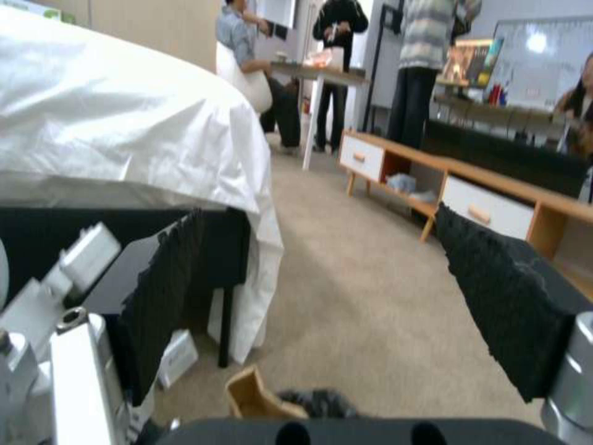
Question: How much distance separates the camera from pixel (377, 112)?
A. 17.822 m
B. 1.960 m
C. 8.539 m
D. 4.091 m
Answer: D

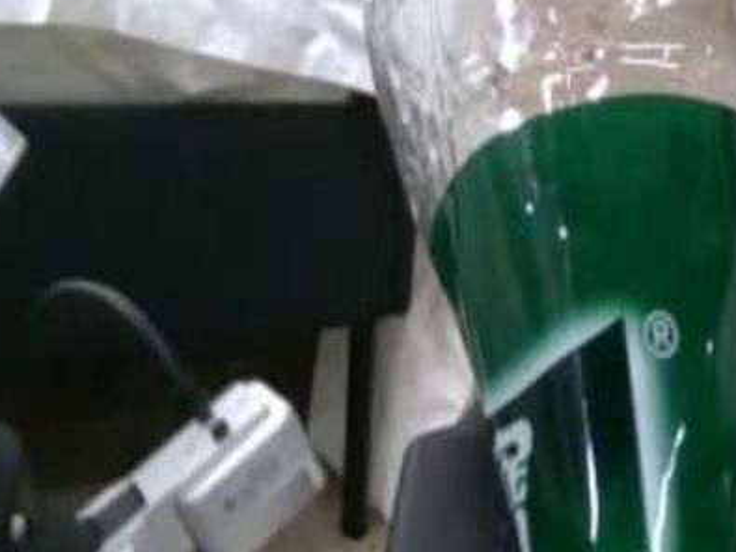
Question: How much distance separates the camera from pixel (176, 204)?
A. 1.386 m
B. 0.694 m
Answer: B

